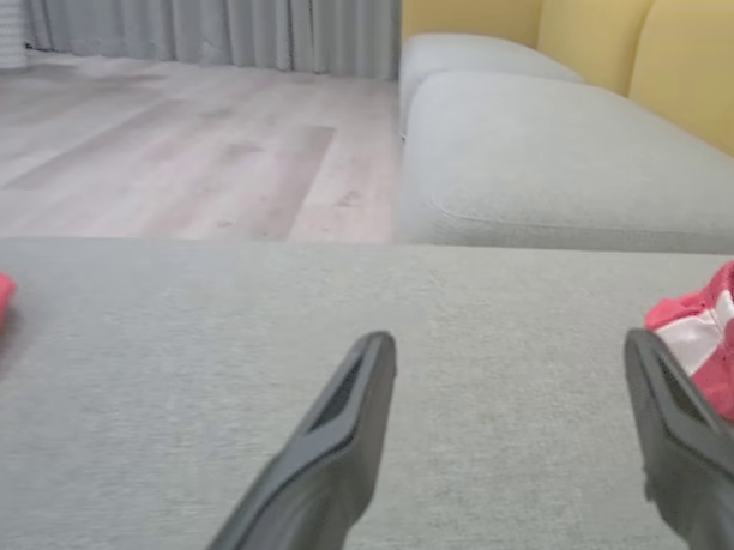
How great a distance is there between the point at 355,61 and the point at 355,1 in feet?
1.045

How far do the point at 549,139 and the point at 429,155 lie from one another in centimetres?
17.8

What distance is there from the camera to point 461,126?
0.920m

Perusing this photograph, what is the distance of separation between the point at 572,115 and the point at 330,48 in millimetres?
2786

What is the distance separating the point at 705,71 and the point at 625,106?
18.4 centimetres

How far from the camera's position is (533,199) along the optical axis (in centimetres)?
64.6

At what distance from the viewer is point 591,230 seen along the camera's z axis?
24.22 inches

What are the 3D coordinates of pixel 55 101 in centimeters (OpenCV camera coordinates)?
(-115.0, -65.5, 253.5)

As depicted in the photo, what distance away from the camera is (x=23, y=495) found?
0.234 m

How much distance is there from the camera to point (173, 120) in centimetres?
234.5

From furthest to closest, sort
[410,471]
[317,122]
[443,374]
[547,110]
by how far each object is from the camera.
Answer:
[317,122], [547,110], [443,374], [410,471]

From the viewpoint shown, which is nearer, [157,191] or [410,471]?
[410,471]

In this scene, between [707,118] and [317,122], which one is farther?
[317,122]

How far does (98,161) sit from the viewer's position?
1.875 m

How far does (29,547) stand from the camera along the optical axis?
0.213 metres

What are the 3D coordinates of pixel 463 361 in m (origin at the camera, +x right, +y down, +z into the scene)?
(0.048, 0.044, 0.293)

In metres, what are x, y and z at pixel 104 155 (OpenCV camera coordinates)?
(-0.751, -0.350, 1.944)

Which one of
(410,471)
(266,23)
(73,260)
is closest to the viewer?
(410,471)

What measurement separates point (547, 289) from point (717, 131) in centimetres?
93.5

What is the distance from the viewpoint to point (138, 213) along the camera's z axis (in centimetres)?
151.7

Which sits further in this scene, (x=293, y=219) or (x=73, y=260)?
(x=293, y=219)

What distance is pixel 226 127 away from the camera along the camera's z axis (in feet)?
7.525

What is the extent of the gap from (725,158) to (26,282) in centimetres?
92.3
